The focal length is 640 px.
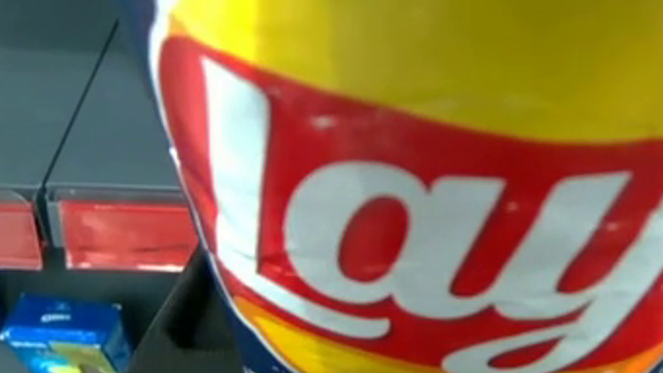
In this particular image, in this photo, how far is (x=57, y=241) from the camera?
0.372 meters

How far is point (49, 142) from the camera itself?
15.14 inches

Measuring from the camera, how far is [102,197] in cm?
36.0

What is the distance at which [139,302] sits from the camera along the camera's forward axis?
2.180ft

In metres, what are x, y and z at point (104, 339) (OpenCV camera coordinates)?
(-0.205, 0.139, 0.597)

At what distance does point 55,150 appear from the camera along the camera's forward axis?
0.381 m

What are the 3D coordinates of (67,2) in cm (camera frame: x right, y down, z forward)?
(-19.1, -13.3, 47.4)

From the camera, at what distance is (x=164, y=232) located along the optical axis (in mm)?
366

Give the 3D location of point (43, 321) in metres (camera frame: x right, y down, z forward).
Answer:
(-0.266, 0.126, 0.613)

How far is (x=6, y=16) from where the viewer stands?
46.8cm

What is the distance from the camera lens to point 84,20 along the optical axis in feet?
1.508

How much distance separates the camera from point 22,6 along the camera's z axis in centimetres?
47.3
